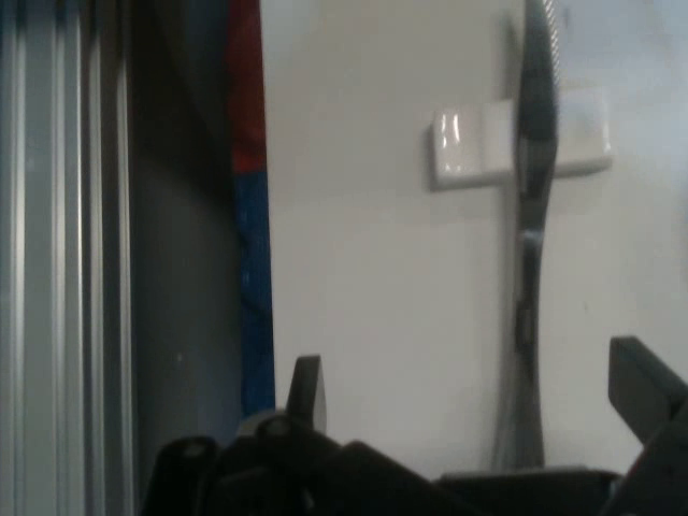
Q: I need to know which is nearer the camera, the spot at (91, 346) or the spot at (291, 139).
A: The spot at (291, 139)
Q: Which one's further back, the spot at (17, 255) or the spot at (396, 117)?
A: The spot at (17, 255)
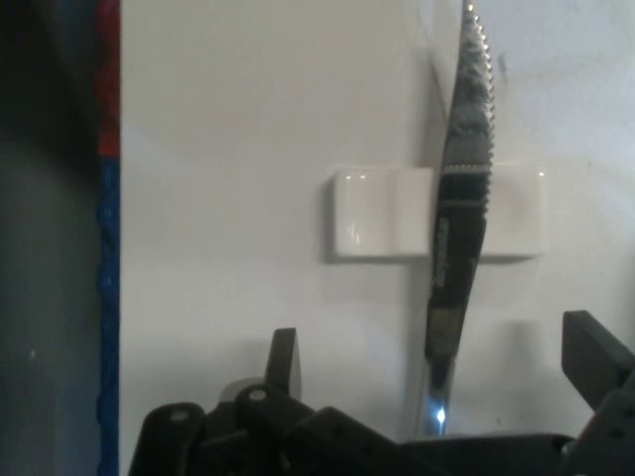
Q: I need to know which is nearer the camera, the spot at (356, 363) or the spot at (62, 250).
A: The spot at (356, 363)
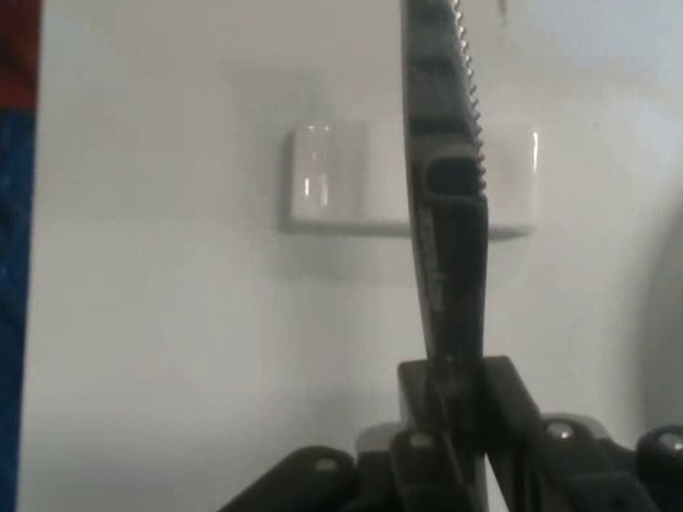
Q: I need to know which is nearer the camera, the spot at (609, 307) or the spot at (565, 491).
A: The spot at (565, 491)
